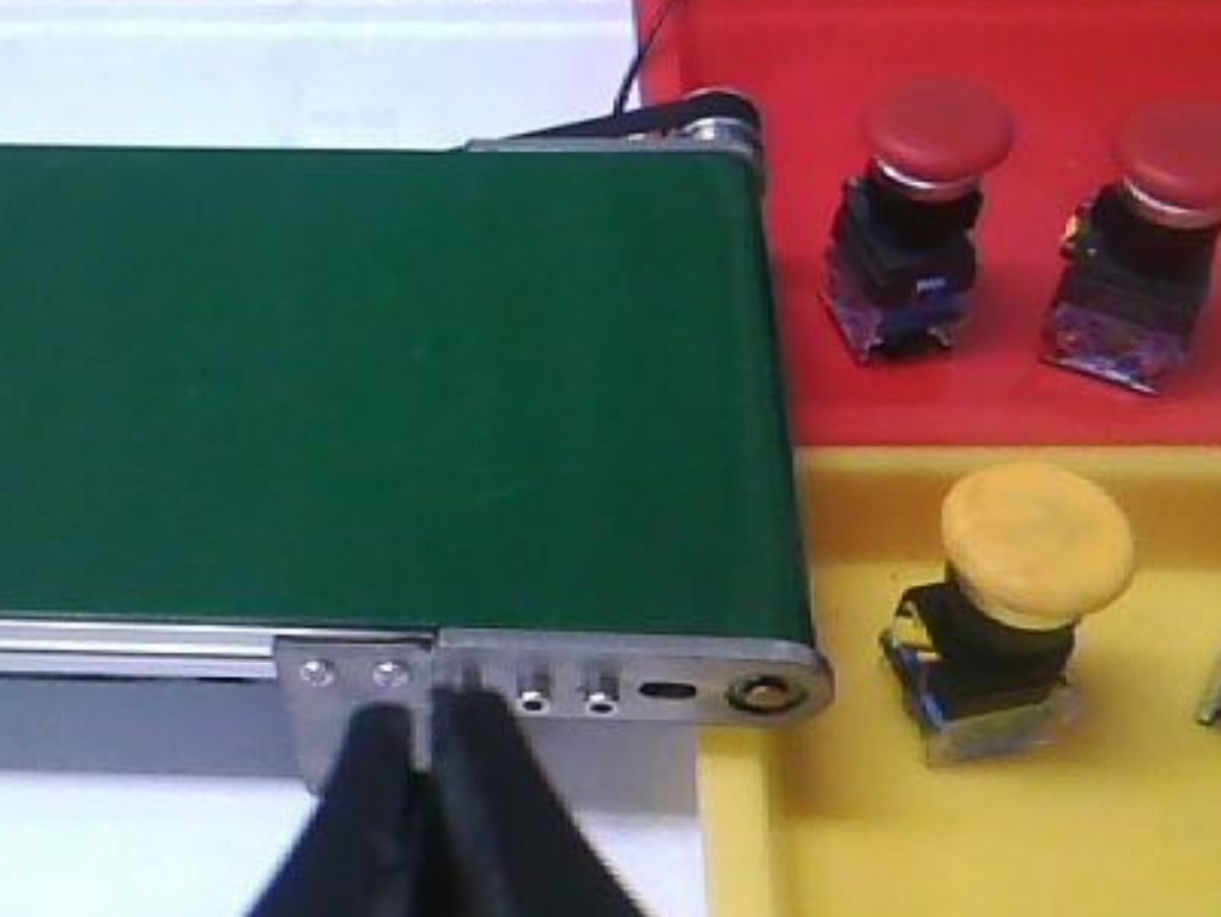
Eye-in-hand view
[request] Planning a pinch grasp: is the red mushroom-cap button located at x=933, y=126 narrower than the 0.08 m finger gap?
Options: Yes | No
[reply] Yes
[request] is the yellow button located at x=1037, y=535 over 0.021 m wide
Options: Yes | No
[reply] Yes
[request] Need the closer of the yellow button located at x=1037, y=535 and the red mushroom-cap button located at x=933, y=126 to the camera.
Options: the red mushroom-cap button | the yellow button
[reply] the yellow button
